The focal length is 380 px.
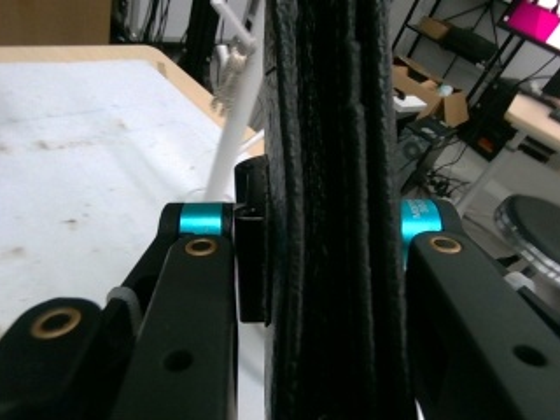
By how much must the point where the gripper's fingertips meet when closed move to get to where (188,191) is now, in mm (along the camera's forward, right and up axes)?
(315, -110, 27)

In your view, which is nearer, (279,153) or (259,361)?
(279,153)

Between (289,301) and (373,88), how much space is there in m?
0.039

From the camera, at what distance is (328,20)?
6.4cm

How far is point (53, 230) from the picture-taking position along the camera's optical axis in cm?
33.2

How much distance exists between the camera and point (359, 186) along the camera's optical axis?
6.3cm

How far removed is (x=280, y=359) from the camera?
0.218 ft

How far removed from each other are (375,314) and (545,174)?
1836mm

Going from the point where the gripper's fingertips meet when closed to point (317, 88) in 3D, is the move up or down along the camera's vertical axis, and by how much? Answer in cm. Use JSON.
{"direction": "up", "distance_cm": 2.7}

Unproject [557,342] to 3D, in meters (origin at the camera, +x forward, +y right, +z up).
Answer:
(0.054, 0.039, -0.019)

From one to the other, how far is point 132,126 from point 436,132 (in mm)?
1487

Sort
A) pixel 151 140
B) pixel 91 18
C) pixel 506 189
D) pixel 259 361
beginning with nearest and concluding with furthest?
pixel 259 361
pixel 151 140
pixel 91 18
pixel 506 189

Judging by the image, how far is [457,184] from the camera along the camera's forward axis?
2025mm

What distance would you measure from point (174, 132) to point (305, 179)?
18.62 inches

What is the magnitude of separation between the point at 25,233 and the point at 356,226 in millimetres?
346

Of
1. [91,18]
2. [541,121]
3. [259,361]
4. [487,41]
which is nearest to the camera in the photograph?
[259,361]

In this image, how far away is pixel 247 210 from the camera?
94mm

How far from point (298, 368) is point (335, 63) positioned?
5.2cm

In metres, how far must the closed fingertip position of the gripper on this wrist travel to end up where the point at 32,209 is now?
0.327

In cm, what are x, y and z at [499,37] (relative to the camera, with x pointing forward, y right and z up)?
(258.8, 148.3, 116.7)

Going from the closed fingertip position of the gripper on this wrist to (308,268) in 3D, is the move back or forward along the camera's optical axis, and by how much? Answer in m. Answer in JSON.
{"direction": "back", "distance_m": 0.047}

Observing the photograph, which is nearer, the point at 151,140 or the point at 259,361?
the point at 259,361

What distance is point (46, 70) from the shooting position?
51.4cm

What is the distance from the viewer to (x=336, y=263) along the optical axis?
0.214 feet

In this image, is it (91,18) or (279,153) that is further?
(91,18)

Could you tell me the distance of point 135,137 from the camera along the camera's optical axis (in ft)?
1.540

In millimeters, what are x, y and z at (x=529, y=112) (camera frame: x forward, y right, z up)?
(1209, 785, 306)
